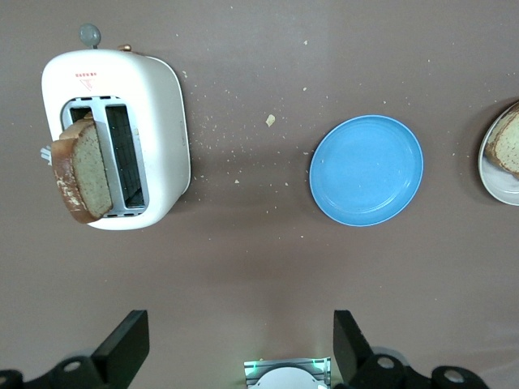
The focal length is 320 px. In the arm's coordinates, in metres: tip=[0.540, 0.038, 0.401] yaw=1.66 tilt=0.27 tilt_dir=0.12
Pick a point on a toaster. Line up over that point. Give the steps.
Toaster: at (122, 130)
Where the gripper would land: (253, 151)
Offset right in the image ≈ -0.164 m
Offset up in the image ≈ 0.061 m
Image right, in the arm's axes = (cos(yaw), sin(yaw)) = (cos(1.66), sin(1.66)) = (-0.089, 0.996)
Image up, in the arm's axes = (-sin(yaw), cos(yaw)) = (-0.996, -0.089)
Move = offset right · image right + offset up · image up = -0.164 · (-0.089, 0.996) + 0.061 · (-0.996, -0.089) = (-0.046, -0.169) m
Goal = tip + move = (0.540, 0.038) + (-0.046, -0.169) = (0.494, -0.131) m
Length of the move = √((-0.046)² + (-0.169)²) = 0.175 m
Lined up before the move (within 0.02 m)? 0.175 ≥ 0.02, so no
